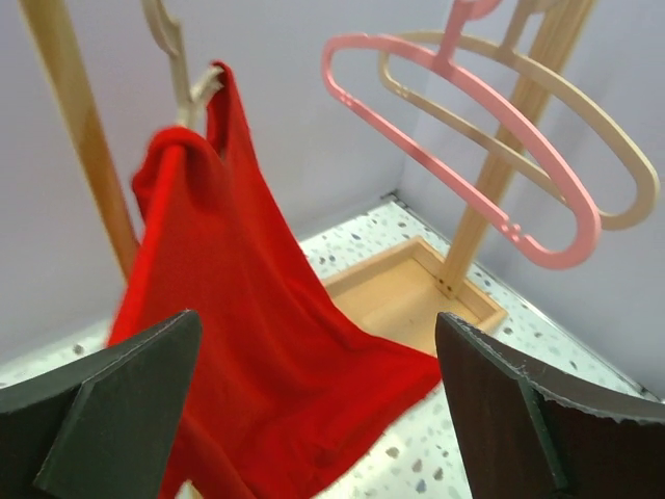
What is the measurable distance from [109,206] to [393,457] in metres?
0.51

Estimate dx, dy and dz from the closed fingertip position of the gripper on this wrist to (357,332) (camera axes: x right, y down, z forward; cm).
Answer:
(3.8, 10.0, 48.8)

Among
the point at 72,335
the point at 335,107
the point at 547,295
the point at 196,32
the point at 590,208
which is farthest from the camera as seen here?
the point at 547,295

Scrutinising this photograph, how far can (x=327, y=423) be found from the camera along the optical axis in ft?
1.79

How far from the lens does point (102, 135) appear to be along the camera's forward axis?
22.0 cm

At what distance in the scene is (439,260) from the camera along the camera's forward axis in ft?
2.63

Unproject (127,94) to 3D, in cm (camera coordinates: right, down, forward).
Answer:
(-26.8, -20.0, 50.7)

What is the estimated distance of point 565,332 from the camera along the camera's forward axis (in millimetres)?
778

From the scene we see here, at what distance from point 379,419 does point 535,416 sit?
544mm

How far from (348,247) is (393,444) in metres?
0.41

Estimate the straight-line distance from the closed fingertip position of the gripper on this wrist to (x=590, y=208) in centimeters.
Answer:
26.5

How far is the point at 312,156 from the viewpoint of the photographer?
78.9cm

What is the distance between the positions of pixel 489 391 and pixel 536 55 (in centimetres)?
52.9

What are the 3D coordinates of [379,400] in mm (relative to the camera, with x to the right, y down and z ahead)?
(58, 211, 577)

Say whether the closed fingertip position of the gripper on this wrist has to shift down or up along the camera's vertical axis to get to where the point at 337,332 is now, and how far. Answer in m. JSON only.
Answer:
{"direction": "down", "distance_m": 0.092}

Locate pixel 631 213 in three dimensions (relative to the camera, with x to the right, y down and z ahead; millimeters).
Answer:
(272, -36, 372)

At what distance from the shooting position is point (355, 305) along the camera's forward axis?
75.4 centimetres

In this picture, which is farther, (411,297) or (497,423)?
(411,297)

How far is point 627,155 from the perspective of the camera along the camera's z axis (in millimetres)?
356

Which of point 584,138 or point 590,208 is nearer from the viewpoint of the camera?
point 590,208

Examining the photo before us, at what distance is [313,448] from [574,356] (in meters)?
0.52

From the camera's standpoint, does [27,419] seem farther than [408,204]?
No

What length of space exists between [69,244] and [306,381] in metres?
0.39

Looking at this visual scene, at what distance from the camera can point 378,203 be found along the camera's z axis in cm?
100.0

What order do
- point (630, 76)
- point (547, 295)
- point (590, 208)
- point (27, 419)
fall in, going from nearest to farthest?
point (27, 419) < point (590, 208) < point (630, 76) < point (547, 295)

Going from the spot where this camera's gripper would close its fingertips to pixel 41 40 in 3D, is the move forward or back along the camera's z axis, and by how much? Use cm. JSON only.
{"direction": "forward", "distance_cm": 3.1}

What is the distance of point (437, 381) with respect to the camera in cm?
63.5
